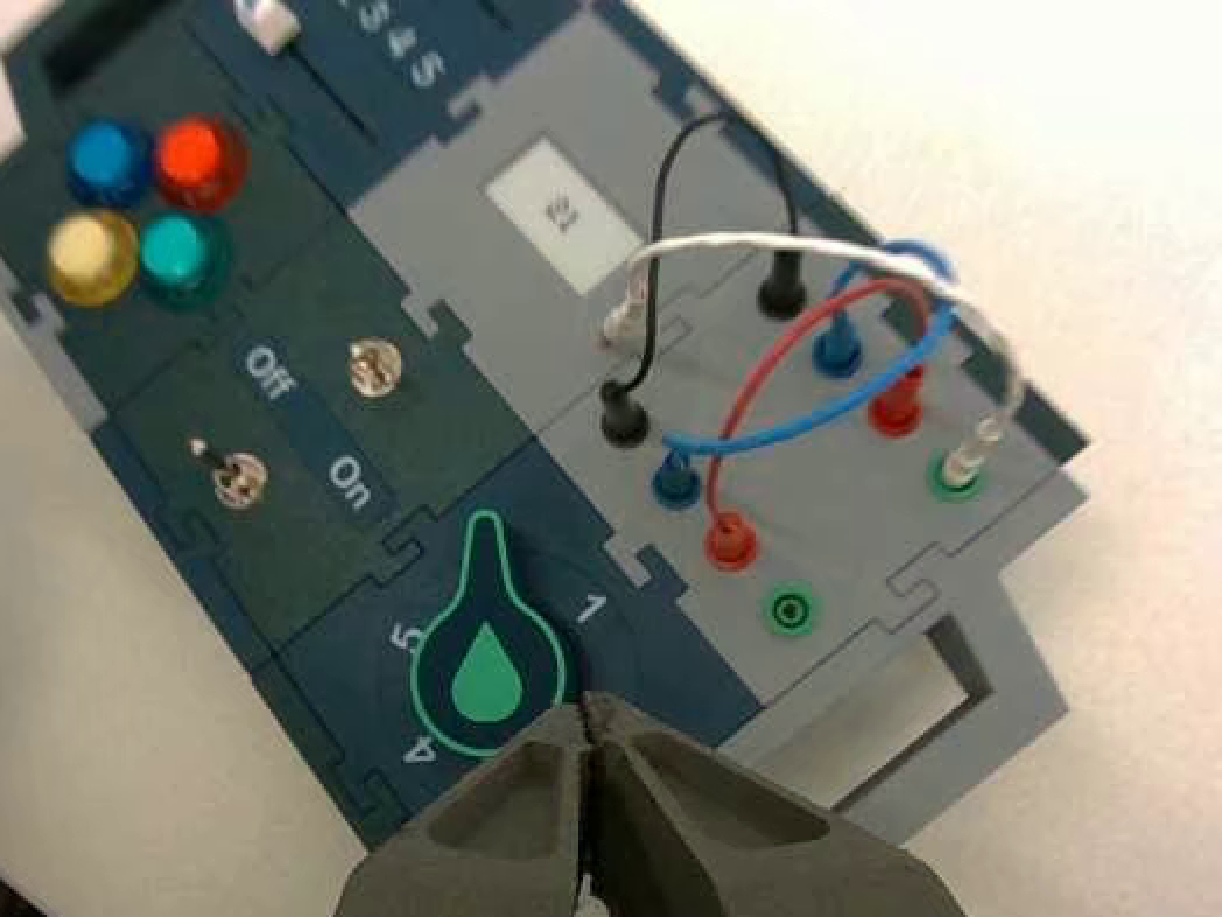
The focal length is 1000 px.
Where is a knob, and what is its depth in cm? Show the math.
Position in the image: (488, 668)
Edge pixels: (410, 669), (532, 609)
Apparent span = √((532 − 410)² + (669 − 609)²) = 136 px
Physical span ≈ 3.6 cm
Distance = focal length × physical span ÷ apparent span = 1000 × 3.6 ÷ 136 = 26.5 cm
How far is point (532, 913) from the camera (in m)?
0.08
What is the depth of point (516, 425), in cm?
29.0
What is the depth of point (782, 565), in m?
0.27
